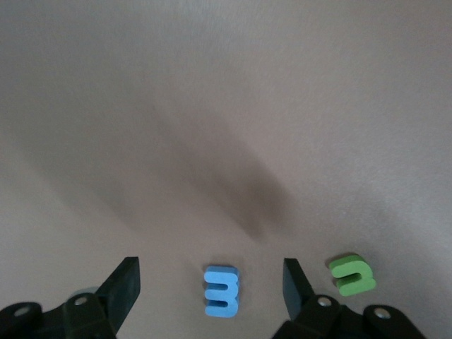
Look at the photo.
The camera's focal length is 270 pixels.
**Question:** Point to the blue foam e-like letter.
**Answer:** (x=222, y=290)

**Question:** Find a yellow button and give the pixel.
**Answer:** There isn't a yellow button in this view.

